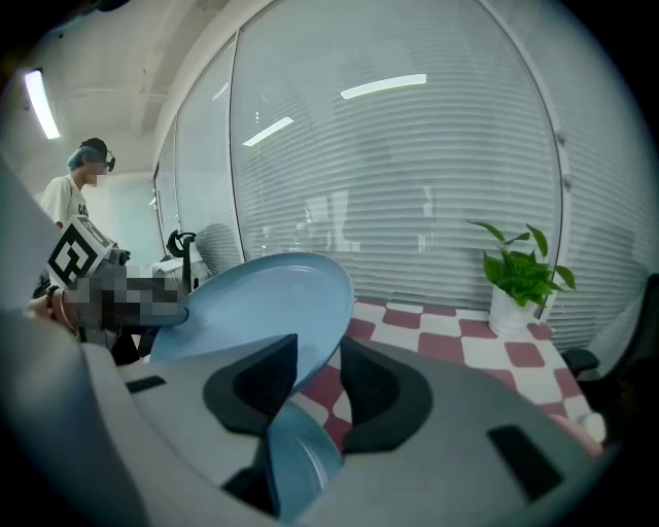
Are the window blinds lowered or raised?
Lowered
how far away is the plate at [258, 304] from the camera in this shot
0.185 metres
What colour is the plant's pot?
The plant's pot is white.
The point at [239, 319] is how far from the camera?
0.173 metres
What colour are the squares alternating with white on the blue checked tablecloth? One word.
Red
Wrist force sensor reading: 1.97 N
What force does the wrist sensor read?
The wrist force sensor reads 1.97 N.
Next: the point at [229, 322] or the point at [332, 138], which is closer to the camera?
the point at [229, 322]
